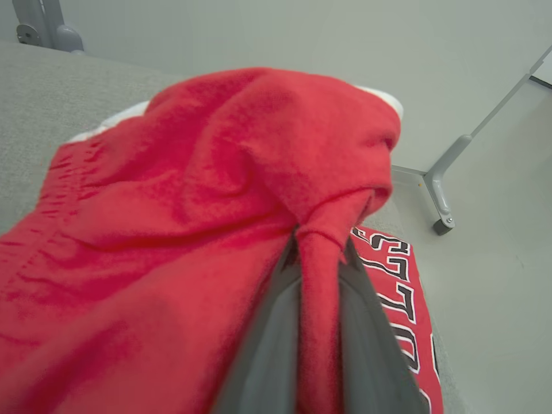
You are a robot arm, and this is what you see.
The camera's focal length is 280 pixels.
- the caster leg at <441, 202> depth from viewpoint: 85.7 cm.
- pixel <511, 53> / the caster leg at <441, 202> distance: 44.1 cm.
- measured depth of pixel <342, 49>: 58.7 cm.
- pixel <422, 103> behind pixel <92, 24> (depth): 15.0 cm.
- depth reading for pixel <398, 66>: 61.9 cm.
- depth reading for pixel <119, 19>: 54.1 cm.
